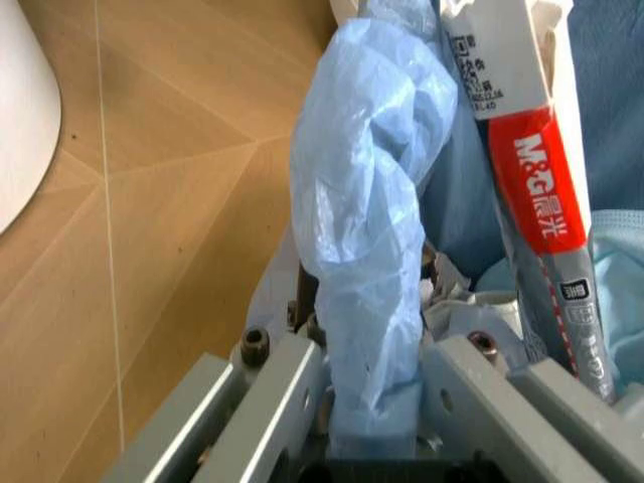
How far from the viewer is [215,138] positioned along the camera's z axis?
1.501 feet

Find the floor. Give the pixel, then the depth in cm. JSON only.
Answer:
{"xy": [161, 201], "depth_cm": 41.4}

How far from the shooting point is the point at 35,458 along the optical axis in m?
0.307

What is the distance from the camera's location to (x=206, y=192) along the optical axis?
0.427 meters

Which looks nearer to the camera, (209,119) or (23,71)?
(23,71)

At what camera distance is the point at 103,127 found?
1.432ft

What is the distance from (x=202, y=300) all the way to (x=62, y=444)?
0.163 metres

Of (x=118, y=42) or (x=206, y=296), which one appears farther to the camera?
(x=118, y=42)

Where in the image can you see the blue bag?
(367, 230)

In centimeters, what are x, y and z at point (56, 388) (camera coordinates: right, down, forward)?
(-26.6, 11.2, 32.9)

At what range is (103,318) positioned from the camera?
14.06 inches

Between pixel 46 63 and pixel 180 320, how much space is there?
315mm

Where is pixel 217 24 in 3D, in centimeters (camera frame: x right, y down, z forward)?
(-16.5, -26.7, 53.1)

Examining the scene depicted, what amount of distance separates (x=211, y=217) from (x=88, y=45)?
0.947ft

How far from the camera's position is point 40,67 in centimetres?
39.4

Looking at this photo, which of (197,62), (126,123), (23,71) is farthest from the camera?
(197,62)

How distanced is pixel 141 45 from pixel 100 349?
0.345 meters

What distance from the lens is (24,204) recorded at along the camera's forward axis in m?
0.378

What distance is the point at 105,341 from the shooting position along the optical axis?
0.350 meters
